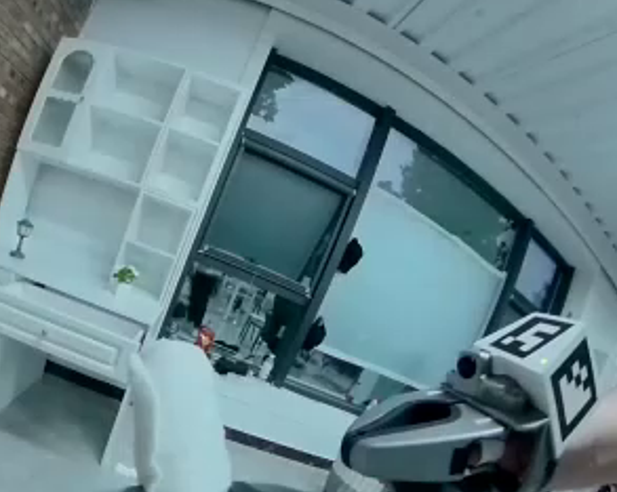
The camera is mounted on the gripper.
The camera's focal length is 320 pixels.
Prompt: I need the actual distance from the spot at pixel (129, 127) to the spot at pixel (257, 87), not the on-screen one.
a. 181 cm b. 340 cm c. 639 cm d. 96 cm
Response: d

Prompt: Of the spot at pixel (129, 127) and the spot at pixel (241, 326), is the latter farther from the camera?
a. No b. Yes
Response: b

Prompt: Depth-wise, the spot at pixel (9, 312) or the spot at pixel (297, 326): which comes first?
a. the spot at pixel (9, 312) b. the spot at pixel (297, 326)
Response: a

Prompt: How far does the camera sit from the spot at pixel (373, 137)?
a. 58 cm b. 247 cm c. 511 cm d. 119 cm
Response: b

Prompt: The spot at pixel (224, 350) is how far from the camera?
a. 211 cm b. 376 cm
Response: a

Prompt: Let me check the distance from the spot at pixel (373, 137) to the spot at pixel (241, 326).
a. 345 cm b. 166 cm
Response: b

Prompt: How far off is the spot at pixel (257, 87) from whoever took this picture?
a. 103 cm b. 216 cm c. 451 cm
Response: b

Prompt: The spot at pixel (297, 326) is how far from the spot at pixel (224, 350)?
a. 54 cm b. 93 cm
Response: a

